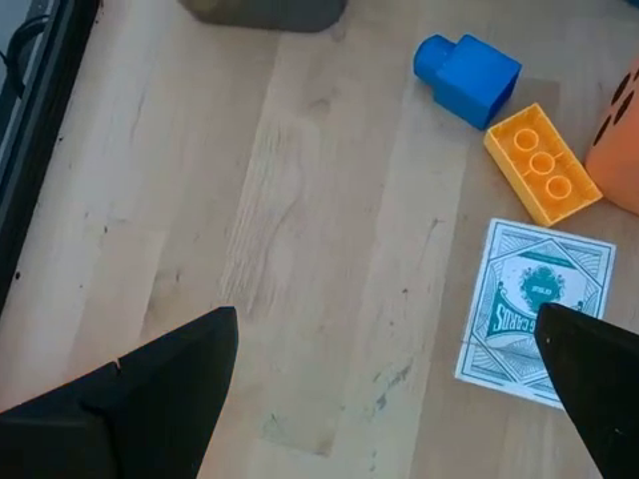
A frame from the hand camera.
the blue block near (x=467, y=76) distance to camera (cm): 24
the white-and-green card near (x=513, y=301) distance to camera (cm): 22
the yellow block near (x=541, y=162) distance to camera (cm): 23
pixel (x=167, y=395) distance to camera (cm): 7
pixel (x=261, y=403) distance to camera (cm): 27
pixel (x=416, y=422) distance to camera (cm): 24
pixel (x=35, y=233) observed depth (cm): 33
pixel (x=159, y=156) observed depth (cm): 31
